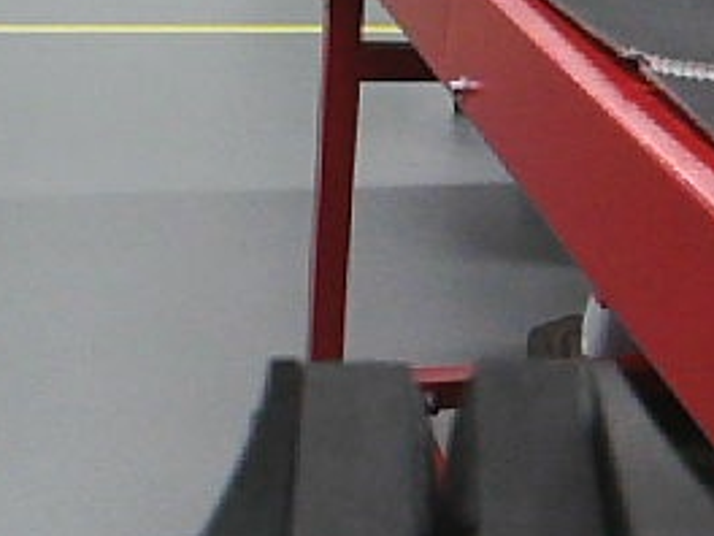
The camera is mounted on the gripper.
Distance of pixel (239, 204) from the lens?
2.367 meters.
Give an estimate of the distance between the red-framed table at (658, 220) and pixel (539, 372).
0.518 meters.
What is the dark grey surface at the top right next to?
It is next to a thick red beam.
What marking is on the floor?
A straight yellow line
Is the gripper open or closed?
Slightly open, with a narrow gap
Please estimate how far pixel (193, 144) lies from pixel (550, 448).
2.532 meters.
